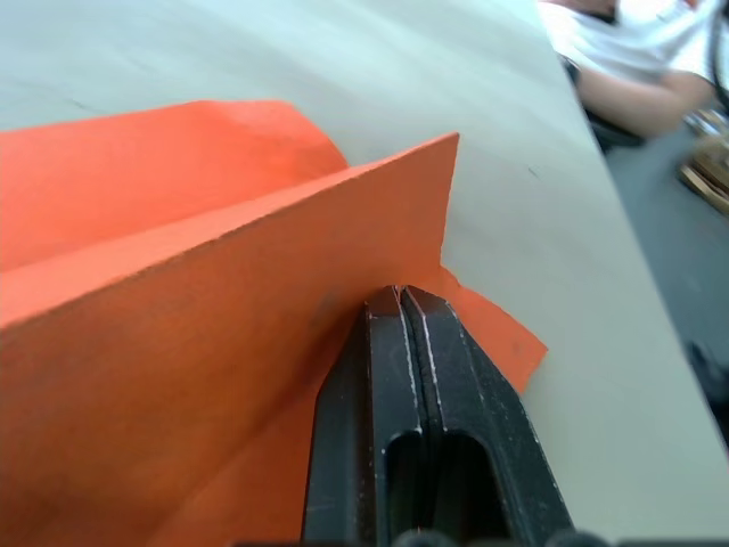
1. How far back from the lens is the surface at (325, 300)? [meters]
0.081 m
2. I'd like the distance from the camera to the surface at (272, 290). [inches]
2.7 in
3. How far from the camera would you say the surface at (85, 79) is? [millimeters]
129 mm
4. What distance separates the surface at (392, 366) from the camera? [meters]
0.065 m
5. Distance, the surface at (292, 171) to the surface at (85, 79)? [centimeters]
6.7 cm
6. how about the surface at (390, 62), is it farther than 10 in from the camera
No
